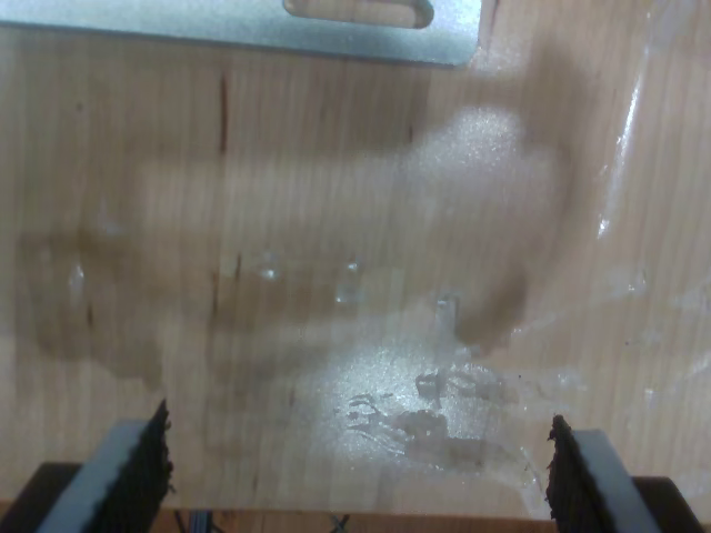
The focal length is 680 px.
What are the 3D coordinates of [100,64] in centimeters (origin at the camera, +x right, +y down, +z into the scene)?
(-5.4, -4.1, 14.1)

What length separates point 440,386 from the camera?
16.8 cm

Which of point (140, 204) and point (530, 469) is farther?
point (530, 469)

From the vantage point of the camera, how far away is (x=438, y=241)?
6.24 inches

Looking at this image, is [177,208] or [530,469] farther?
[530,469]

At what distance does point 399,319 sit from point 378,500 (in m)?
0.048

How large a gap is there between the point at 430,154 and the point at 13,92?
0.089 metres

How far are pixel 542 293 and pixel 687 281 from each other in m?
0.037

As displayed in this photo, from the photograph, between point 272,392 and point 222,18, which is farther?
point 272,392

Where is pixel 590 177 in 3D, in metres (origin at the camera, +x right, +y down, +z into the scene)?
(0.053, -0.020, 0.159)

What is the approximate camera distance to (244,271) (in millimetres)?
155

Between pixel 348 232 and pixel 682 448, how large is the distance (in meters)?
0.107

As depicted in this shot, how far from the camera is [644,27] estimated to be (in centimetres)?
15.2

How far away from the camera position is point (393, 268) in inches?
6.25

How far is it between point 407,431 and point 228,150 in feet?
0.265

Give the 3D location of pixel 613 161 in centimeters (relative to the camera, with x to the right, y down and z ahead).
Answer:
(5.8, -2.4, 15.9)

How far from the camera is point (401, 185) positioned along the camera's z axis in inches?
6.07

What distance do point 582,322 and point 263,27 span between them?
0.102m

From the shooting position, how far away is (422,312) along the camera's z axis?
162 mm

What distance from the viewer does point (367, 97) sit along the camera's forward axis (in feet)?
0.487

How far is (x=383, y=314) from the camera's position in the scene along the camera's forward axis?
161mm
